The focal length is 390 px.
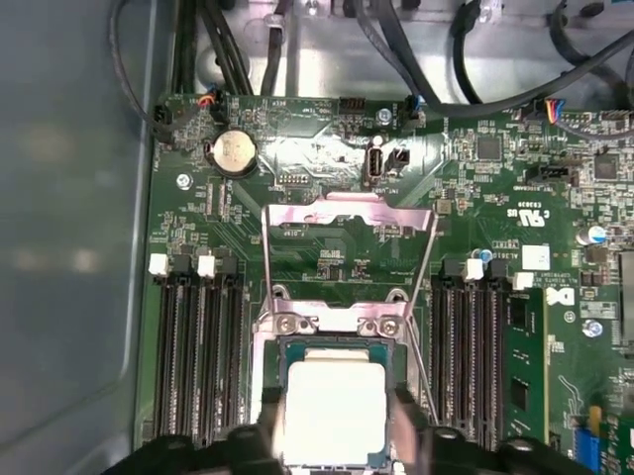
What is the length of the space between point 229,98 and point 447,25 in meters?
0.123

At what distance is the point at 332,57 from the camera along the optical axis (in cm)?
20.8

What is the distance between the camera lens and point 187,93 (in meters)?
0.205

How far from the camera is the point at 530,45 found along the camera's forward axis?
0.210 metres

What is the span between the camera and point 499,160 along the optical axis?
7.50 inches

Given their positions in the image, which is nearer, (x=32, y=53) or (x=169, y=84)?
(x=32, y=53)

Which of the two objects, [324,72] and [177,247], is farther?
[324,72]

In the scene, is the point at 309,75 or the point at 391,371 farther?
the point at 309,75

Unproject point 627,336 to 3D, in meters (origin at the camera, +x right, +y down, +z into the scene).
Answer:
(0.146, 0.045, 0.181)

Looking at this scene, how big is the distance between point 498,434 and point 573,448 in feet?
0.130

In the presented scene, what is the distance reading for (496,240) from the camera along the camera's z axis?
7.35 inches

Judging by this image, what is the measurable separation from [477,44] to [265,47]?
0.375ft

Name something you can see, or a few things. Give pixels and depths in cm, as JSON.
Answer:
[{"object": "cpu cover", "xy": [349, 212], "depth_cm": 13.5}]

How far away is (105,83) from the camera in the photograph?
0.148 metres

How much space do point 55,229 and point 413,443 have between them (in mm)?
129

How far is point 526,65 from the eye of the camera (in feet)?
0.685

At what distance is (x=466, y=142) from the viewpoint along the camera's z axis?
0.191 meters

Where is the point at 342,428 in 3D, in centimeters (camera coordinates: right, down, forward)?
(1.2, 8.1, 17.0)
